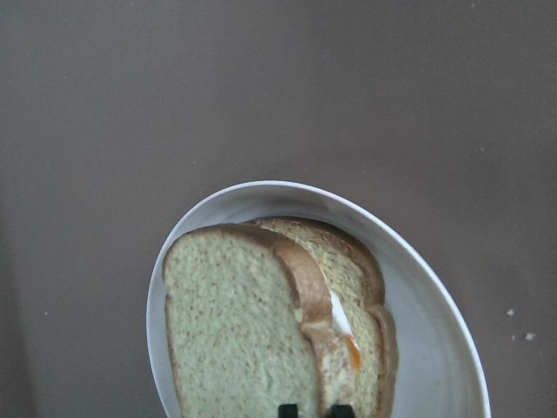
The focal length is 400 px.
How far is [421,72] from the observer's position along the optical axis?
17.9 cm

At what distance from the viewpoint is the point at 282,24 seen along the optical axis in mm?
214

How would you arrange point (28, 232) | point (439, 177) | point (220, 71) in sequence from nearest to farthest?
point (439, 177) < point (220, 71) < point (28, 232)

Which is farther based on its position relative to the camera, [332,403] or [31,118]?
[31,118]

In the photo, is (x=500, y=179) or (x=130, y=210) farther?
(x=130, y=210)

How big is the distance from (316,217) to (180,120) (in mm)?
119

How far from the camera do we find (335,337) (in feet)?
0.514

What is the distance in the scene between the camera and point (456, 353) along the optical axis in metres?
0.175

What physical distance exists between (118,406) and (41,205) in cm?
19.3

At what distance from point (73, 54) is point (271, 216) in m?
0.225

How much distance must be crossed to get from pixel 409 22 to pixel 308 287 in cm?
12.5

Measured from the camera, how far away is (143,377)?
319mm

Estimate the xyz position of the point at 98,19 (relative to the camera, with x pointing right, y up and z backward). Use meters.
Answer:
(-0.133, 0.138, -0.295)

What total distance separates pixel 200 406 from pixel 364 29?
0.198 m

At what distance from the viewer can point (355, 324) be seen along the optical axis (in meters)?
0.183

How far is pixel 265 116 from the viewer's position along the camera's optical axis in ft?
0.741

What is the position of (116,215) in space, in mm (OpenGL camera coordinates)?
(-127, -6, -312)

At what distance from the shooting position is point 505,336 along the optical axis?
17.3 cm

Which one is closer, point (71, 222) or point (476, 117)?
point (476, 117)

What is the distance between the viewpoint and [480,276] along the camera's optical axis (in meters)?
0.176

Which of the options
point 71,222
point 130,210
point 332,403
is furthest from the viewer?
point 71,222

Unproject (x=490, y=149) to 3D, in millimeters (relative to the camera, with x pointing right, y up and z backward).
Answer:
(88, 24, -168)
